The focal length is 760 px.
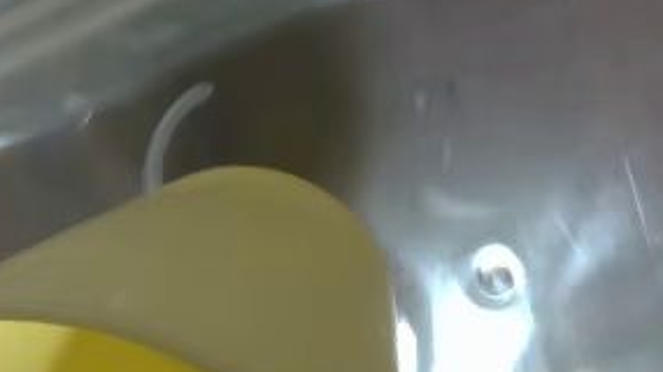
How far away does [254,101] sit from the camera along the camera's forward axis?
186mm

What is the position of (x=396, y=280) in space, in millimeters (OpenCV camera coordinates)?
(17, 25, 194)

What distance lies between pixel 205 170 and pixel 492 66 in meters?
0.074

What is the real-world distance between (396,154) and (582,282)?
0.192 ft

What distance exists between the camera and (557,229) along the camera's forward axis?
18.7 centimetres

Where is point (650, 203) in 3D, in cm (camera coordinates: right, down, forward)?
(7.9, 0.4, 18.3)

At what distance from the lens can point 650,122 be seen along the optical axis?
7.01 inches

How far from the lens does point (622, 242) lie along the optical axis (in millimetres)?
186

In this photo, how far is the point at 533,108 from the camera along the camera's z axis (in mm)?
180

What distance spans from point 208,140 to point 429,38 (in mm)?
59

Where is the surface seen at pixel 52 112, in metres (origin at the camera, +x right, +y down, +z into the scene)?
(-0.068, -0.017, 0.193)

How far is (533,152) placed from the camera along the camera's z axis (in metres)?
0.183

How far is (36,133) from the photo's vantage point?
0.195 meters

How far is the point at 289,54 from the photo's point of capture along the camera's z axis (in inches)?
7.19

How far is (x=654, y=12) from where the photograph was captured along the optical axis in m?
0.172

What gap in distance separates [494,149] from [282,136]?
0.051 m

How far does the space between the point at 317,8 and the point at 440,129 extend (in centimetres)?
4.0

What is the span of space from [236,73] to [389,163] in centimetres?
4.2
